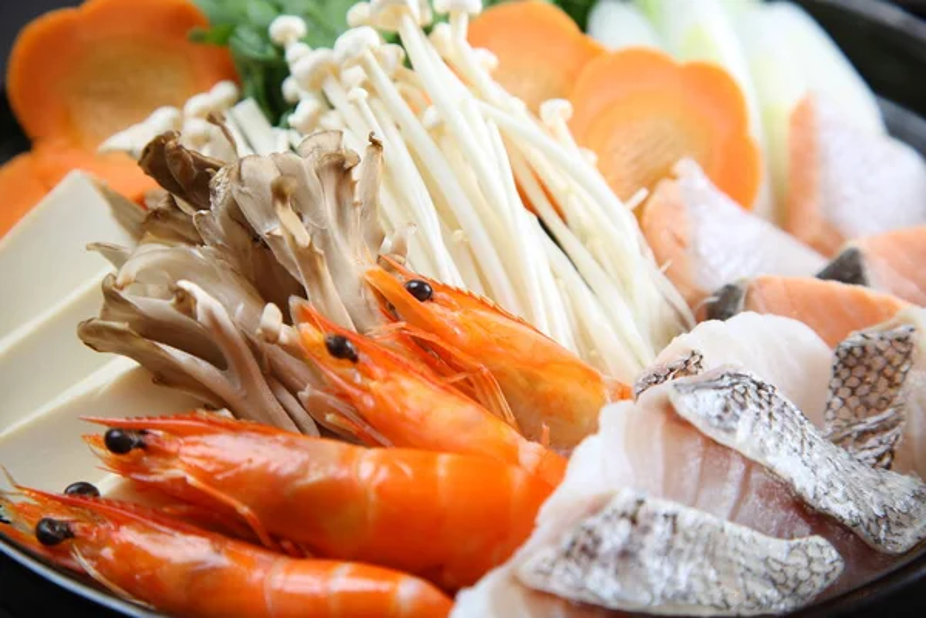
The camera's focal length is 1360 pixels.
I'd like to know the distance between the white fish fillet seen at (x=764, y=356) and the carrot slice seen at (x=664, y=122). -> Straight line: 4.2 inches.
Compute the norm of the vector from the shrimp seen at (x=335, y=492) to the salmon slice seen at (x=809, y=303). -> The distance is about 5.2 inches.
I'm wondering whether the carrot slice seen at (x=664, y=122) is less wide than 1 inch. Write 1 for yes and 0 for no. -> 0
For this photo, is the salmon slice seen at (x=809, y=303) or the shrimp seen at (x=335, y=492) closer to the camera? -> Going with the shrimp.
